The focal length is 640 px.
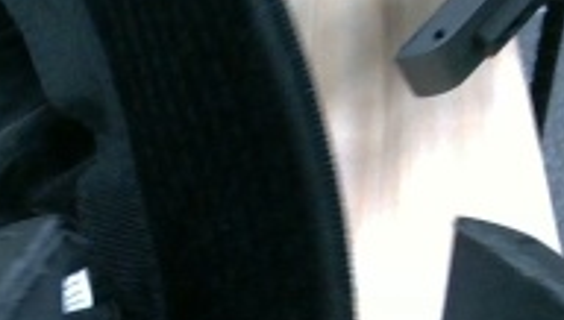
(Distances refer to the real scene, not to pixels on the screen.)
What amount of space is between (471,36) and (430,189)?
65 mm

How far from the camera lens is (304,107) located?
0.255 feet

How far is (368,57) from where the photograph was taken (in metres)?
0.263

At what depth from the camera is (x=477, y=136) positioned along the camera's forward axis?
0.238 metres

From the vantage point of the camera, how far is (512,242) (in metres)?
0.091

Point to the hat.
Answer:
(221, 133)

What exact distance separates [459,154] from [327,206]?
0.166 m

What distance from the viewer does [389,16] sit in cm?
27.6

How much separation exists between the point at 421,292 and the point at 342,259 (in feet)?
0.435

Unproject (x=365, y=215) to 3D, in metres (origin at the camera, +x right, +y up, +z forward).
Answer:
(0.027, -0.019, 0.218)

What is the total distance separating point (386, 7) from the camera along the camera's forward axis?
280mm

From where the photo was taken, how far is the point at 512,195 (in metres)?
0.223

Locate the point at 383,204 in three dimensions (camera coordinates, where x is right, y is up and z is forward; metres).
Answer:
(0.033, -0.015, 0.221)

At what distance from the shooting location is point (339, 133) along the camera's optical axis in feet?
0.787
